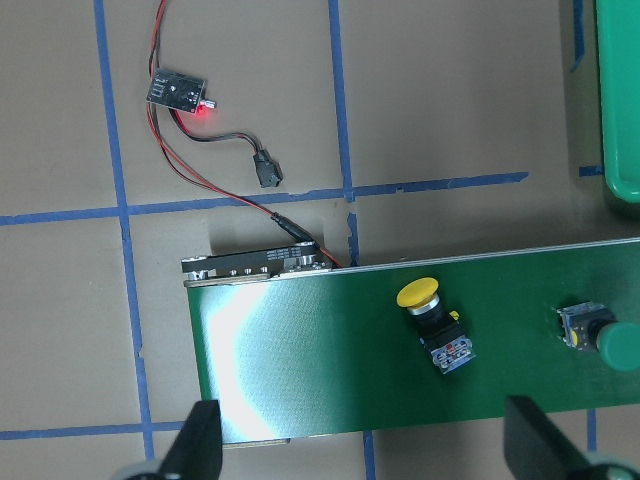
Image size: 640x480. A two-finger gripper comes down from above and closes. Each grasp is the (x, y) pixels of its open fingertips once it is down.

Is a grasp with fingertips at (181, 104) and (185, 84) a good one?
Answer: No

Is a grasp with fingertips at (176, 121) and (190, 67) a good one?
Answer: Yes

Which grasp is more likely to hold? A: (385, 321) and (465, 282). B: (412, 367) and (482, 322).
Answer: B

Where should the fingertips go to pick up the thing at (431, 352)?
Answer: [[421, 366], [474, 323]]

